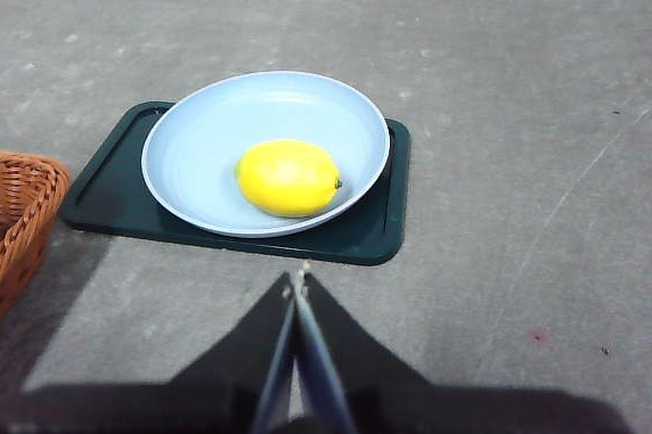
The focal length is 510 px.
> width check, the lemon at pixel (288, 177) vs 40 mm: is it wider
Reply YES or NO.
YES
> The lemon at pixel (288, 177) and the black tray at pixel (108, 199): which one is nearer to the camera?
the lemon
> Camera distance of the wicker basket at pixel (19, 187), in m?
0.371 m
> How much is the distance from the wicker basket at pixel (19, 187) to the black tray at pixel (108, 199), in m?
0.063 m
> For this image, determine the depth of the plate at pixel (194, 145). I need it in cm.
43.8 cm
